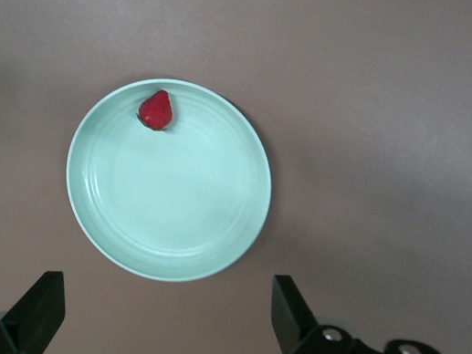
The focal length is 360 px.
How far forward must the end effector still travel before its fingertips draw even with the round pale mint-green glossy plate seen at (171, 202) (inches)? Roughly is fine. 8
